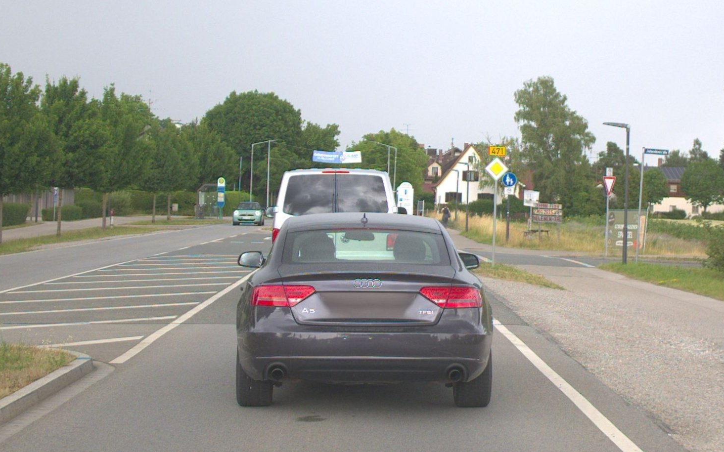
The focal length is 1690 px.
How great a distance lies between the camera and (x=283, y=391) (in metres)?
11.9

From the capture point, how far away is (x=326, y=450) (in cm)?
1018

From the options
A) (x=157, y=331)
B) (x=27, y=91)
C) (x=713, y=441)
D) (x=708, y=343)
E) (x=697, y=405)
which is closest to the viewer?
(x=713, y=441)

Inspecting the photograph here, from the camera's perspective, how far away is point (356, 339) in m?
10.7

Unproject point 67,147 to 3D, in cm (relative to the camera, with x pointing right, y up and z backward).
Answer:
(-1122, 298, -6484)

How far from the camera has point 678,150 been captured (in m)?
49.3

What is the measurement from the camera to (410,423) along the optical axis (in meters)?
11.4

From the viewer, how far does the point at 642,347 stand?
18.5 m

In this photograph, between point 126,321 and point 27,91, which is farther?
point 27,91

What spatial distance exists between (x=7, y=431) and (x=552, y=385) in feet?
15.6

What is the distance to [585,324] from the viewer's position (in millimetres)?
21672

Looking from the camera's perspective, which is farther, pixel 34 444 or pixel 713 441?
pixel 713 441

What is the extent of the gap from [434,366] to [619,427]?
1325mm

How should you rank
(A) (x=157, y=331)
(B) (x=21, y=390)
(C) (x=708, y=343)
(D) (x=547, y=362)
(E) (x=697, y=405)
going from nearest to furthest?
(B) (x=21, y=390), (E) (x=697, y=405), (D) (x=547, y=362), (A) (x=157, y=331), (C) (x=708, y=343)

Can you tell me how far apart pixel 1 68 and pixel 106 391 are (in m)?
42.0

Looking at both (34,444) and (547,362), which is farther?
(547,362)

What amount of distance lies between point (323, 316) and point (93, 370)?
353 centimetres

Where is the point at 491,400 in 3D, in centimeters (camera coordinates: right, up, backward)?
(89, -119, -1161)

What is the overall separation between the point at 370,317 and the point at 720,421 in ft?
9.35

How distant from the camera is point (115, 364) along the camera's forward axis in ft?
49.9

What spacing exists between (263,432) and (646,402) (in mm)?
3583

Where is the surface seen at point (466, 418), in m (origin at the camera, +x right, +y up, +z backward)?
(0.72, -1.32, -11.68)

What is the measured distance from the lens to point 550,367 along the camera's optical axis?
15281 mm
